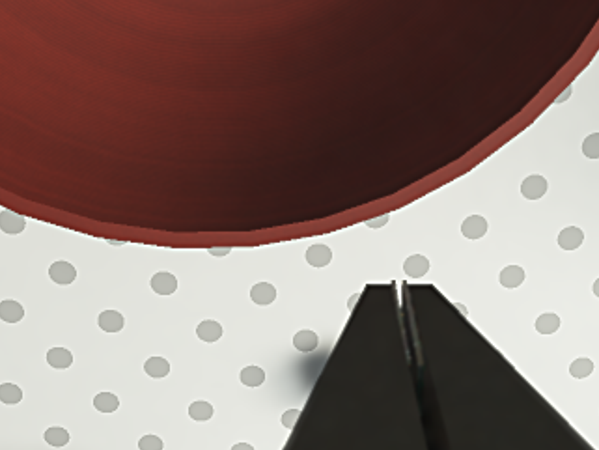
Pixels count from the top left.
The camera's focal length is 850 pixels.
(1) camera to pixel (157, 335) distance pls
Solution: Approx. 8 inches.
(2) Calculate the distance from pixel (10, 36) to pixel (157, 335).
Solution: Approx. 3 inches.
(3) Tell me: pixel (10, 36) or pixel (58, 281), which is nearer the camera?
Solution: Pixel (10, 36).
